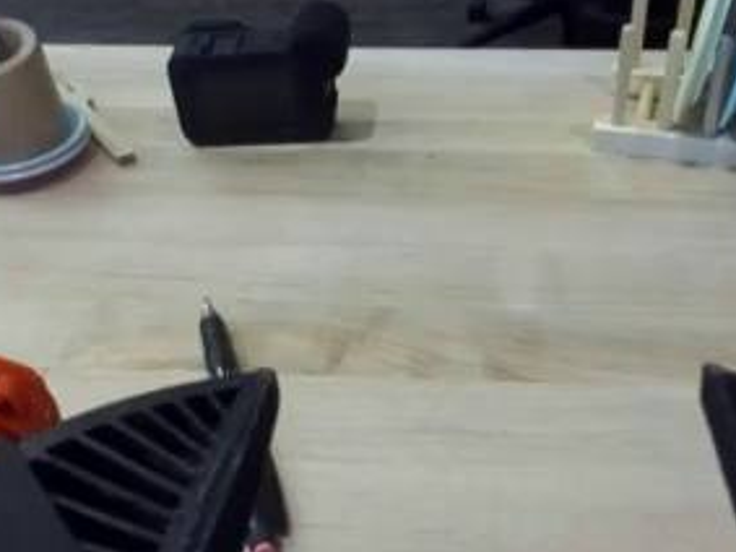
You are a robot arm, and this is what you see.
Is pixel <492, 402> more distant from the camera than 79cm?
No
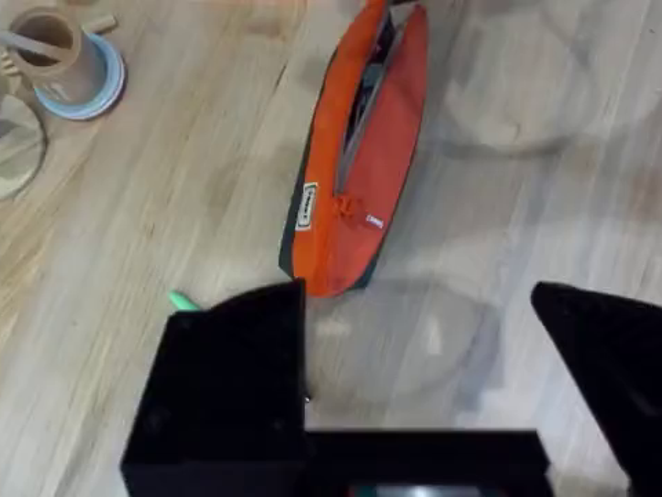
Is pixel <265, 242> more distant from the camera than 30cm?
Yes
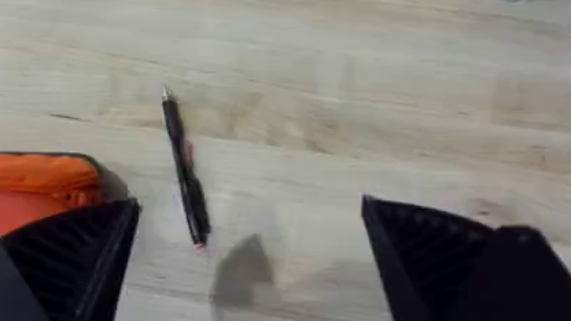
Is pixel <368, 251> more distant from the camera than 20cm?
Yes
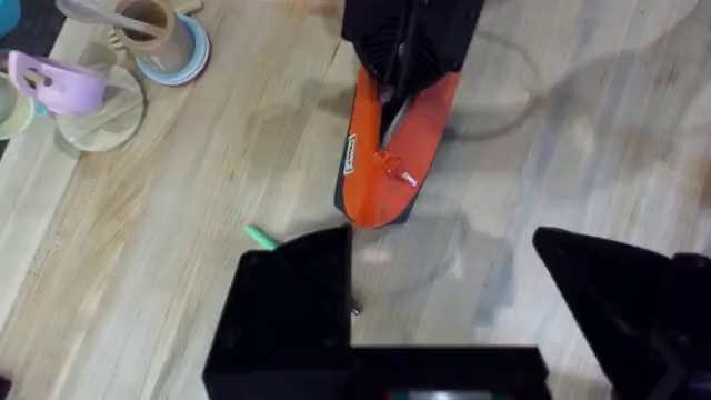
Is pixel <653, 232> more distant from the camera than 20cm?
Yes
